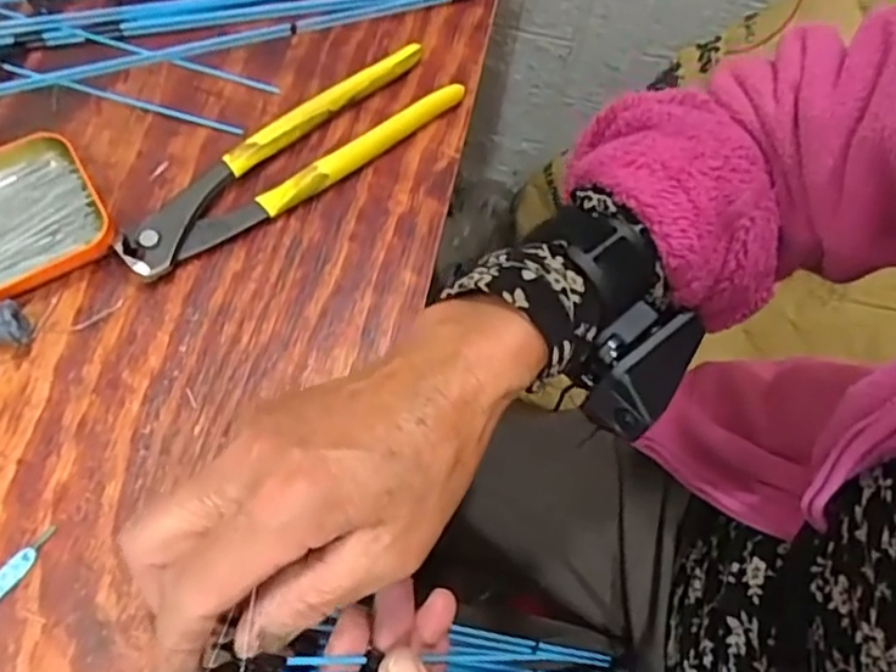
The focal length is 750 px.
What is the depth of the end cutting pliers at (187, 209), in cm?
40.0
